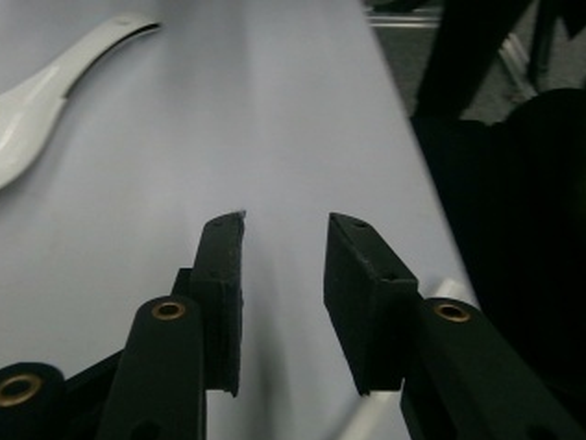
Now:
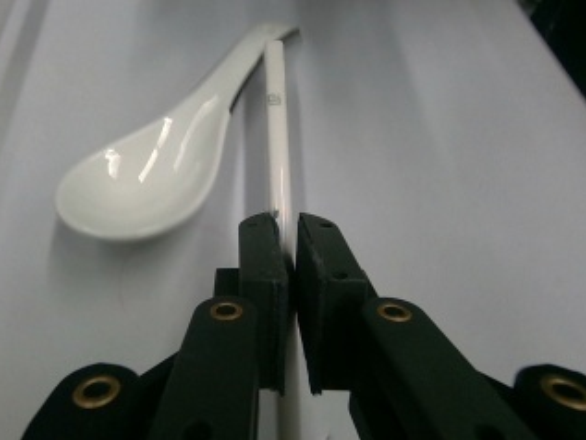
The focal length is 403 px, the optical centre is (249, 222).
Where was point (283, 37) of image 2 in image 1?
[138, 30]
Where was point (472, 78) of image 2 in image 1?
[305, 70]
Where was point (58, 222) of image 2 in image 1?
out of view
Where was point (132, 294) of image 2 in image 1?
out of view
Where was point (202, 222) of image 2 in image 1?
[29, 192]
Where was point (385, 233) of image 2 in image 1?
[193, 203]
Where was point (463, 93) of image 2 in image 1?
[293, 83]
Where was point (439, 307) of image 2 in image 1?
hidden
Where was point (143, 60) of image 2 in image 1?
[1, 42]
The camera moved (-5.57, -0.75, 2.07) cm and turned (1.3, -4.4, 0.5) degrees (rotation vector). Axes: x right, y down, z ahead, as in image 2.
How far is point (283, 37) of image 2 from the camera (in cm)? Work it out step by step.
Same point in image 1: (138, 30)
Lens distortion: small
Corrected for the turn = (138, 30) rotated by (-1.3, 4.4, -0.5) degrees = (170, 45)
Disparity in x = 170 − 283 = -113 px
Pixels from centre = 170 − 249 = -79 px
Depth = (focal length × move right − pixels from centre × move ahead) ÷ disparity = (403 × (-5.57) − (-79) × 2.07) ÷ (-113) = (-2244.71 − (-163.53)) ÷ (-113) = -2081.18 ÷ (-113) = 18.4 cm
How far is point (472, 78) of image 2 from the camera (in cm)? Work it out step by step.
Same point in image 1: (305, 70)
Lens distortion: small
Corrected for the turn = (305, 70) rotated by (-1.3, 4.4, -0.5) degrees = (335, 78)
Disparity in x = 335 − 472 = -137 px
Pixels from centre = 335 − 249 = 86 px
Depth = (focal length × move right − pixels from centre × move ahead) ÷ disparity = (403 × (-5.57) − 86 × 2.07) ÷ (-137) = (-2244.71 − 178.02) ÷ (-137) = -2422.73 ÷ (-137) = 17.7 cm
